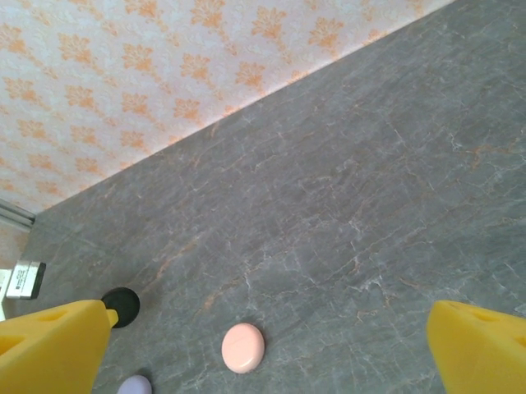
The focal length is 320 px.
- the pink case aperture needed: 0.05 metres
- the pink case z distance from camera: 0.34 metres
